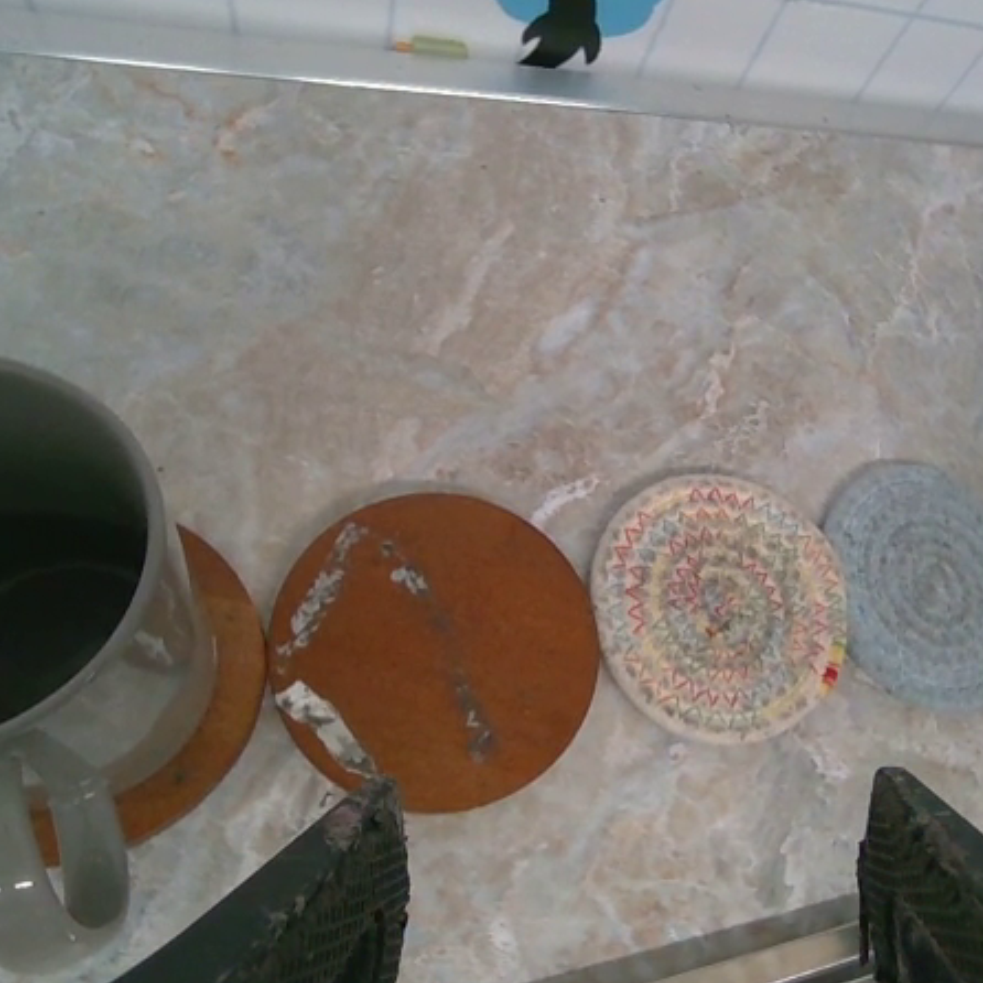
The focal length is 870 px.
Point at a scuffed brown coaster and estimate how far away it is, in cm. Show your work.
Position in the image: (439, 653)
Edges: (322, 534), (562, 750)
Size in pixels = sqrt((562 - 322)**2 + (750 - 534)**2) = 323 px
Real size ~ 10.9 cm
Distance = focal length * real size / size in pixels = 870 * 10.9 / 323 = 29.4 cm
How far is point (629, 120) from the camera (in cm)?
42.2
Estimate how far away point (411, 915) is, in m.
0.268
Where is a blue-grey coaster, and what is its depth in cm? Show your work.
Position in the image: (929, 582)
Edges: (906, 461), (959, 707)
Size in pixels = sqrt((959 - 906)**2 + (707 - 461)**2) = 252 px
Real size ~ 10.9 cm
Distance = focal length * real size / size in pixels = 870 * 10.9 / 252 = 37.6 cm
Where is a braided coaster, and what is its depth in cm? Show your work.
Position in the image: (719, 609)
Edges: (719, 474), (719, 743)
Size in pixels = 743 - 474 = 269 px
Real size ~ 10.7 cm
Distance = focal length * real size / size in pixels = 870 * 10.7 / 269 = 34.6 cm
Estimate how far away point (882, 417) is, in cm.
40.0
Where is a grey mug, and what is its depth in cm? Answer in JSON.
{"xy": [31, 631], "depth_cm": 25.0}
